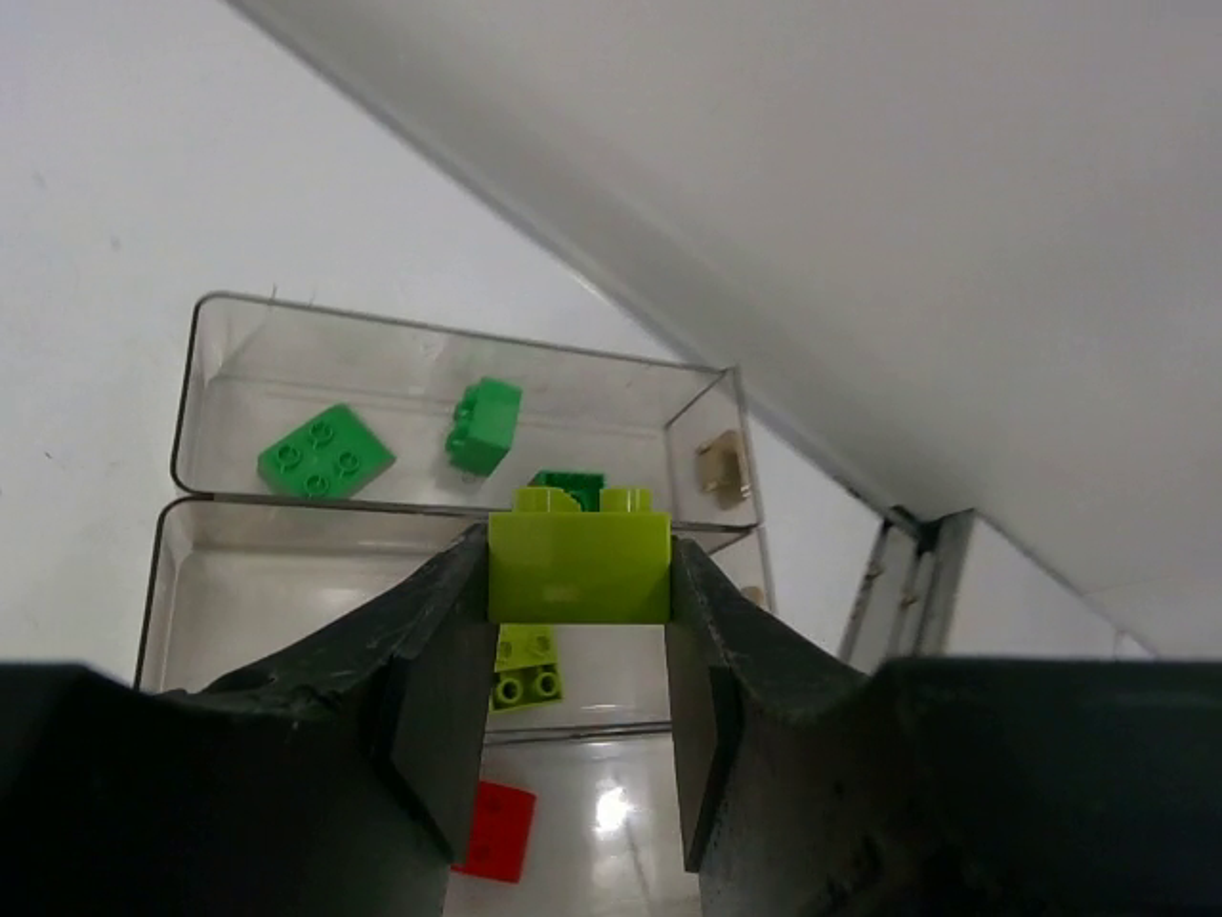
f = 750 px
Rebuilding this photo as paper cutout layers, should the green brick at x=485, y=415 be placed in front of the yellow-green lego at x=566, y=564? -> no
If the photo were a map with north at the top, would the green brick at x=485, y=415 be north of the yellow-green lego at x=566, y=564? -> yes
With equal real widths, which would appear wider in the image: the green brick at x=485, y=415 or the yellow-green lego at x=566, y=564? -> the yellow-green lego
